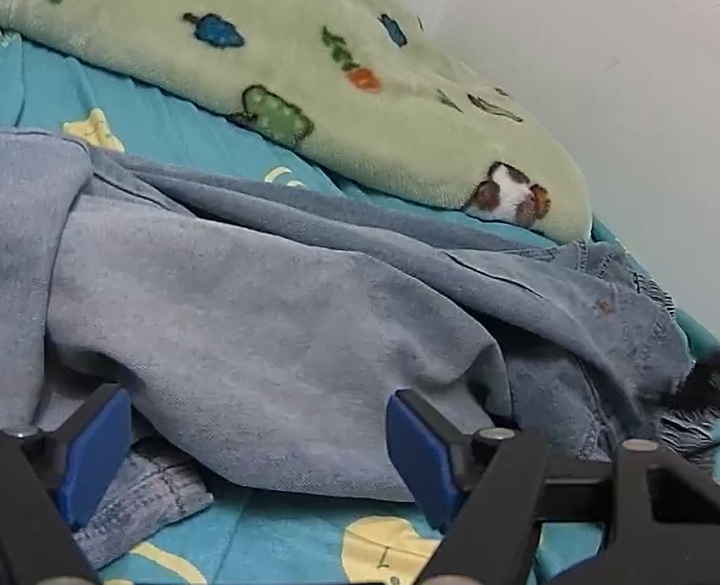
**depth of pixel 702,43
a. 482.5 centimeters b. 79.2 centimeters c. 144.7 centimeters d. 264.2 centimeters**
b. 79.2 centimeters

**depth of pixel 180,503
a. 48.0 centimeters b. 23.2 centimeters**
b. 23.2 centimeters

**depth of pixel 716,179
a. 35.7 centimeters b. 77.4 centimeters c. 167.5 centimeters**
b. 77.4 centimeters

